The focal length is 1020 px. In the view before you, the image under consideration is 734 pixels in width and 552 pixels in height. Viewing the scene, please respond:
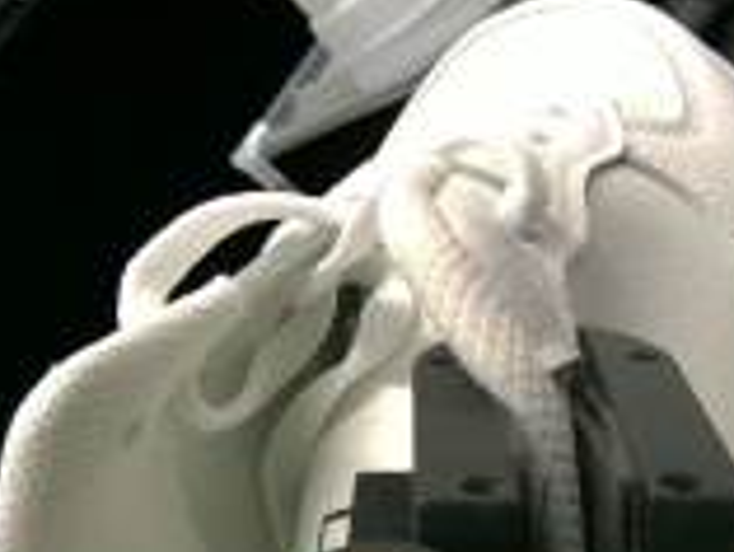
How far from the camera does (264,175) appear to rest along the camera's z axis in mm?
578

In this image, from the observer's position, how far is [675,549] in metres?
0.07

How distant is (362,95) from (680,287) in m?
0.31

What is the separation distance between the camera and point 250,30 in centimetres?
146.6

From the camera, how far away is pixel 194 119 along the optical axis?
142.0 cm

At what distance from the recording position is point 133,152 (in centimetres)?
137.8

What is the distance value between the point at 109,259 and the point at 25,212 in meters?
0.12

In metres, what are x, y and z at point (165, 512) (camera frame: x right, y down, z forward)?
(-0.026, 0.031, 0.135)

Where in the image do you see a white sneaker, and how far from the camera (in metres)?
(488, 334), 0.099 metres

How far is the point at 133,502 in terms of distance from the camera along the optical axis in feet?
0.42

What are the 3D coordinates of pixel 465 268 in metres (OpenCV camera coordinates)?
(0.010, -0.001, 0.104)

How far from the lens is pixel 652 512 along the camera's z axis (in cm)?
7.4

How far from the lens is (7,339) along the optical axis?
1.30 metres
